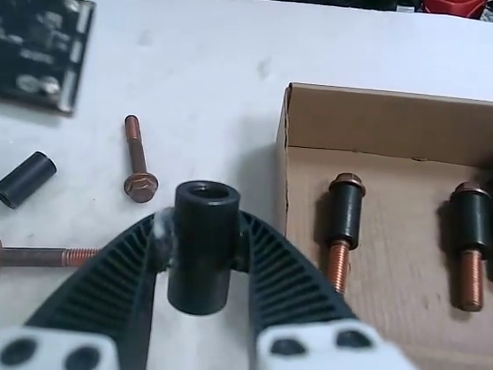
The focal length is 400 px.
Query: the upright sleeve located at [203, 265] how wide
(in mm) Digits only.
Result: 20
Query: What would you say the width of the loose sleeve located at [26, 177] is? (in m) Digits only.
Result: 0.018
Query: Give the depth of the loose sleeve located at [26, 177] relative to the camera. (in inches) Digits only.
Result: 9.5
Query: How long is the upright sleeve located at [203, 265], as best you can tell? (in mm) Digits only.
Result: 41
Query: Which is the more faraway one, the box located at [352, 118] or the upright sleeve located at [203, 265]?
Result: box
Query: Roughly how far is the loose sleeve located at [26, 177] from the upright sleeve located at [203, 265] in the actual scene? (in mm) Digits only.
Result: 165
